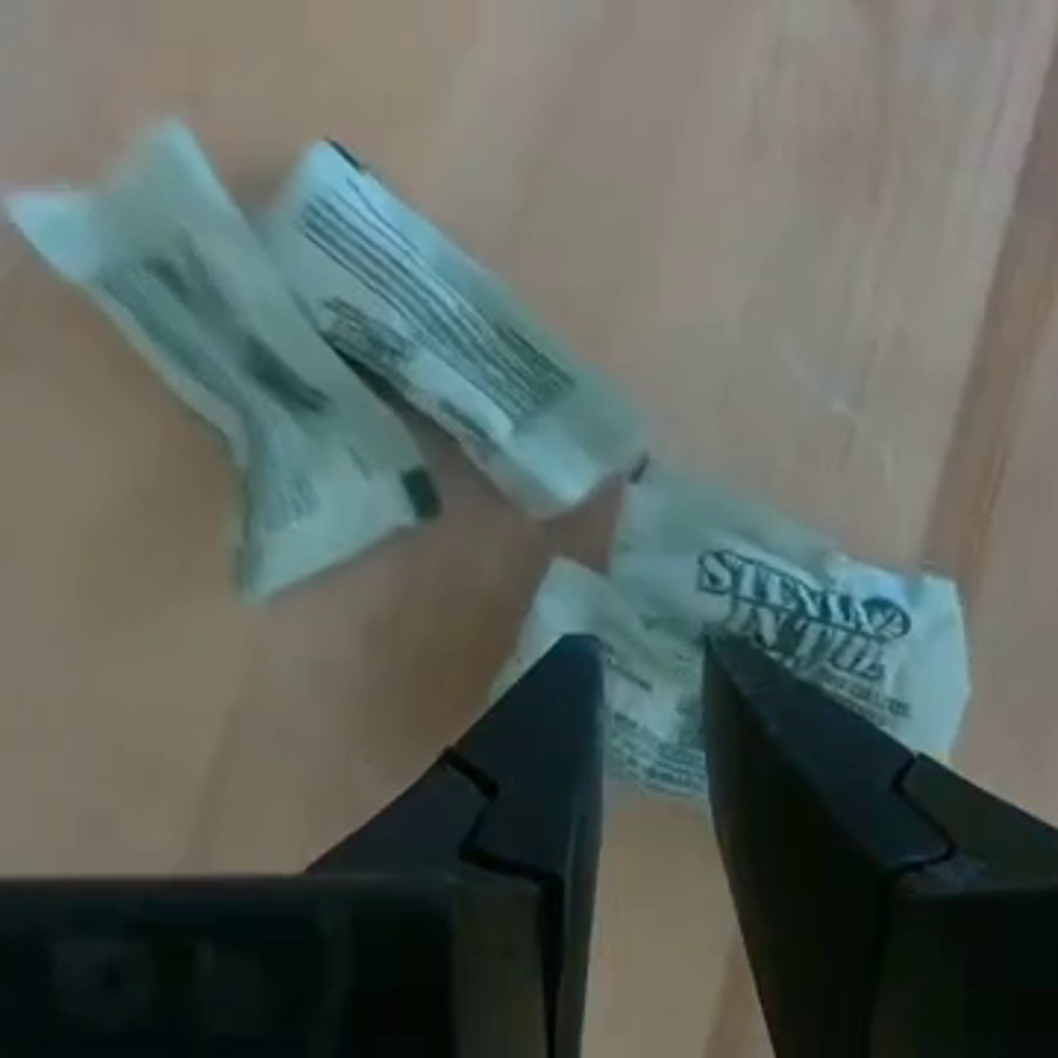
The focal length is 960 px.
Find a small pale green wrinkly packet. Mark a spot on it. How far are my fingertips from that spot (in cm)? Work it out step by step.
Where the fingertips would meet: at (677, 687), depth ≈ 10.9 cm
Small pale green wrinkly packet: at (407, 307), depth ≈ 12.2 cm
Forward = object depth − fingertip depth = 12.2 − 10.9 = 1.3 cm
Right of the fingertips ≈ -3.3 cm
Down from the fingertips ≈ -4.6 cm
Total distance = √(forward² + right² + down²) = √(1.3² + (-3.3)² + (-4.6)²) = 5.8 cm
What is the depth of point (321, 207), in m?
0.124
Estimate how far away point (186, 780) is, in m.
0.123
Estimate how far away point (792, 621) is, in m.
0.127
